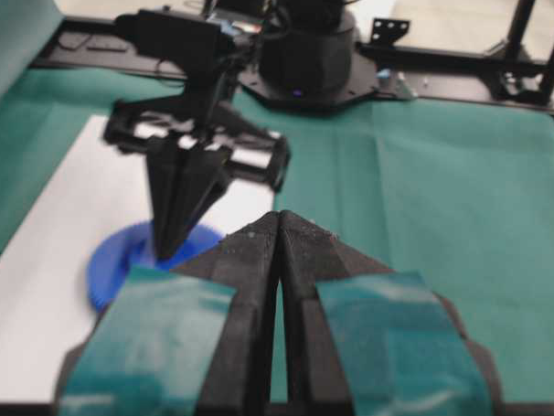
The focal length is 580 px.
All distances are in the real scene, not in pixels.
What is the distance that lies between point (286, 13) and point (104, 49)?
1.029ft

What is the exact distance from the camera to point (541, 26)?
3.29 metres

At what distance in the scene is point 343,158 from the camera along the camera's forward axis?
0.65 metres

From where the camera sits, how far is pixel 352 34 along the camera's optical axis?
2.421 feet

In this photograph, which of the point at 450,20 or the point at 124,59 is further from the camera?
the point at 450,20

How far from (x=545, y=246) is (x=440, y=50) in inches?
17.40

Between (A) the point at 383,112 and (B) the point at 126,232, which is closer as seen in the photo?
(B) the point at 126,232

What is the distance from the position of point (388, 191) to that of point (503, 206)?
0.12 metres

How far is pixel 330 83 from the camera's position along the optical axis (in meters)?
0.74

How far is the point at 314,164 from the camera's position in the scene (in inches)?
24.87

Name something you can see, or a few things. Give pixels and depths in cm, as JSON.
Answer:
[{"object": "small gear", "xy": [117, 266], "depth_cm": 46.7}]

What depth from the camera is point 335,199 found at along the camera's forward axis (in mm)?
582

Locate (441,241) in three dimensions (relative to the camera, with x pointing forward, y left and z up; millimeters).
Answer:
(541, -151, -31)

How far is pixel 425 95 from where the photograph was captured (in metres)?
0.80

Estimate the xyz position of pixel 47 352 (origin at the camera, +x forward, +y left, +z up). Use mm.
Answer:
(403, 160, -101)

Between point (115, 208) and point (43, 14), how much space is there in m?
0.46

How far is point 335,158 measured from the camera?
0.64 meters

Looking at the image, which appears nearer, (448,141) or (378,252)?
(378,252)
